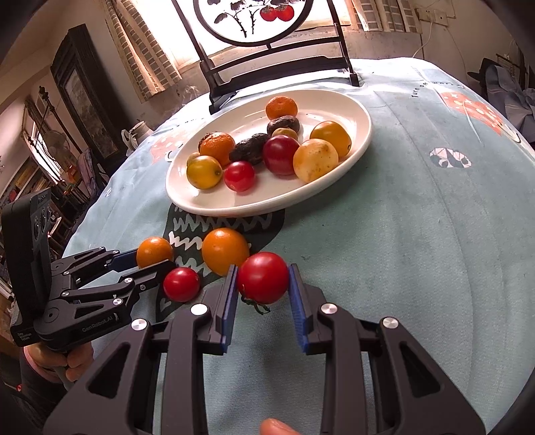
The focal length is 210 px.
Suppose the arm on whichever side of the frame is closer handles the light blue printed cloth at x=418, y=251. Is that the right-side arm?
yes

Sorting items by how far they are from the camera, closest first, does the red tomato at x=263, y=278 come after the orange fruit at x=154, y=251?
no

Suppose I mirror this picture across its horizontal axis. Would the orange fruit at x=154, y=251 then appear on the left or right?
left

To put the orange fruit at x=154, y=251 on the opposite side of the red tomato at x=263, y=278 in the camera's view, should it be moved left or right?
right

